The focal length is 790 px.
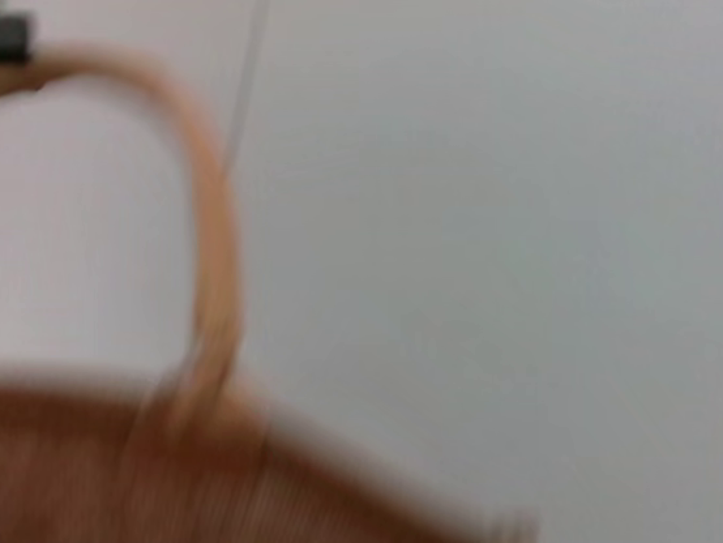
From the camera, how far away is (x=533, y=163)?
0.412 meters

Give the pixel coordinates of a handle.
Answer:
(209, 216)

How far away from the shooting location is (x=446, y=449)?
436 millimetres

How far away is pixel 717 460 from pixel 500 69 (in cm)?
22.3

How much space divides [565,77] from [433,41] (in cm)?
9.1

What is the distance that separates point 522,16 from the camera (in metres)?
0.421

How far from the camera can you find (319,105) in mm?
518

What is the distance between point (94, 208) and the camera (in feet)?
2.292

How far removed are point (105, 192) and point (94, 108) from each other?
0.078m

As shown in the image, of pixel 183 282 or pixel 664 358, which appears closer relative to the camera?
pixel 664 358

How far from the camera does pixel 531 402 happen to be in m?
0.404

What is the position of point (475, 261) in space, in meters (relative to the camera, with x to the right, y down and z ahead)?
(0.062, -0.005, 0.431)

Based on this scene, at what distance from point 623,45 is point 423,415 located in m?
0.221

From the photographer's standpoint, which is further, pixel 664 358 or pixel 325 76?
pixel 325 76

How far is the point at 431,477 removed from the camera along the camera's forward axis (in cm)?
44.1

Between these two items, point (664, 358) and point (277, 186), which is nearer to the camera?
point (664, 358)

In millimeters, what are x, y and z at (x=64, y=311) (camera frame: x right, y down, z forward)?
(-268, 36, 722)

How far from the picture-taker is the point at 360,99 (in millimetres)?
493
